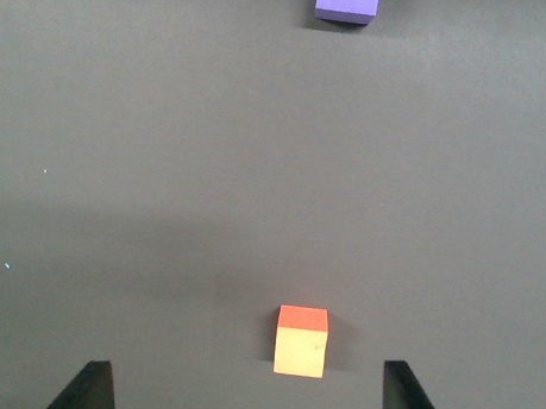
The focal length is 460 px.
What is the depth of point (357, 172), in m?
0.559
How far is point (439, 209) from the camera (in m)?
0.560
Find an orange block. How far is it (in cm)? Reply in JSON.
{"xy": [302, 326], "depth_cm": 56.0}
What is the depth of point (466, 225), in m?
0.562
